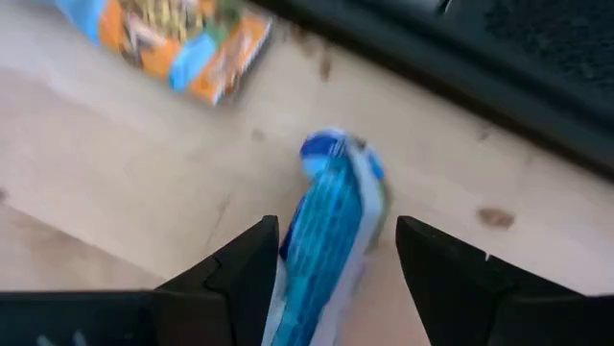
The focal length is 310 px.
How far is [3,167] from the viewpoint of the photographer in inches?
4.68

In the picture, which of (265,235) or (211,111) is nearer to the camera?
(265,235)

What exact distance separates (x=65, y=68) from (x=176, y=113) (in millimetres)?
47

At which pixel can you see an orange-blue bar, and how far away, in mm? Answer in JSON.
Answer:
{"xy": [169, 38], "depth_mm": 104}

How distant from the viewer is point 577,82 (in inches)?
4.29

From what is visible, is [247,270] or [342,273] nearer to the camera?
[247,270]

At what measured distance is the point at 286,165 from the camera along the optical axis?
121mm

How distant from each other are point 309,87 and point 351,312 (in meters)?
0.089

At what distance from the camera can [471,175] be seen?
0.122 m

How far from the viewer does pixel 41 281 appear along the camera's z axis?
0.118 metres

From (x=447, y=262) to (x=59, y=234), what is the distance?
137 millimetres

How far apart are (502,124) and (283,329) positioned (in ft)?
0.361

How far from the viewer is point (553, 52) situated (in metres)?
0.124

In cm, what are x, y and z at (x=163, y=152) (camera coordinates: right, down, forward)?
(-5.6, -0.9, 12.0)

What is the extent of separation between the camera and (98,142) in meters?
0.120

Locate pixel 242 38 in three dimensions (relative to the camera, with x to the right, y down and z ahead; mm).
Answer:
(-24, -50, 114)

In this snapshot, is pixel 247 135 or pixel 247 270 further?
pixel 247 135

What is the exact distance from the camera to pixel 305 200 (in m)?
0.100
